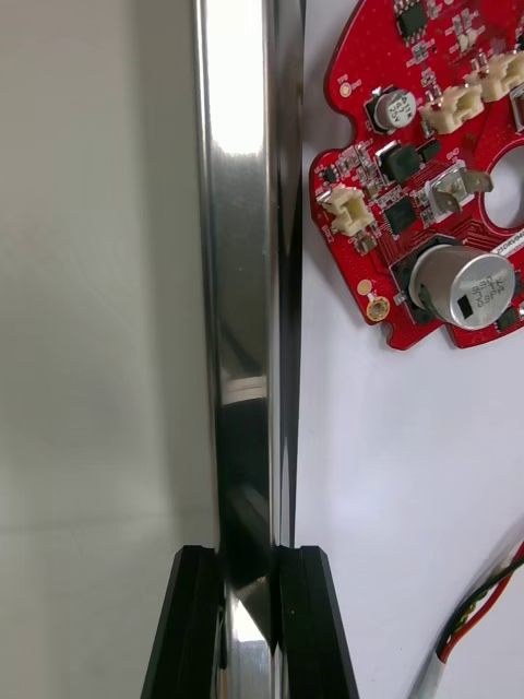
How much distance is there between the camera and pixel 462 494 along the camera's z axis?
0.13 m

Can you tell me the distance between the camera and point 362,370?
114 mm

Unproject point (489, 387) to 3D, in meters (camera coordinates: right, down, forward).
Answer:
(0.068, 0.011, 0.123)

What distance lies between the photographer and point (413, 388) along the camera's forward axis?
118mm

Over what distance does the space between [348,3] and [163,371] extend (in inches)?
3.53

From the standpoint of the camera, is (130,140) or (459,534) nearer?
(130,140)

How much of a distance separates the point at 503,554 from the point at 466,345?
8.0 cm

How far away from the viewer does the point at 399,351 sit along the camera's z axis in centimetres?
11.4

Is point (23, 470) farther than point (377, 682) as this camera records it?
No

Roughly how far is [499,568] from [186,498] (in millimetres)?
112

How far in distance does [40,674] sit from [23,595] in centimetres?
3.0

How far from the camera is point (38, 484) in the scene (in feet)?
0.36

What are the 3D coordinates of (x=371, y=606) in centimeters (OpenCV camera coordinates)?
(3.9, 8.4, 13.9)

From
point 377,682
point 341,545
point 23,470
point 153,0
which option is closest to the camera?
point 153,0

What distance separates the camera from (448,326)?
4.50 inches

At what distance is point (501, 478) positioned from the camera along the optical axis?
0.13 meters

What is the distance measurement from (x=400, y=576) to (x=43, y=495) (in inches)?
4.35

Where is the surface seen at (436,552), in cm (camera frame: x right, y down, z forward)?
(5.9, 6.5, 13.7)

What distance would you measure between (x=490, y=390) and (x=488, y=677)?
119mm

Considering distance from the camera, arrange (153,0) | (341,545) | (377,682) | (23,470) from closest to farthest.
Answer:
1. (153,0)
2. (23,470)
3. (341,545)
4. (377,682)

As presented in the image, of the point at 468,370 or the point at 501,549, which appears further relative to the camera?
the point at 501,549

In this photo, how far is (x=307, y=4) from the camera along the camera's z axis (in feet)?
0.29

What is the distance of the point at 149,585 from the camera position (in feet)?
0.40
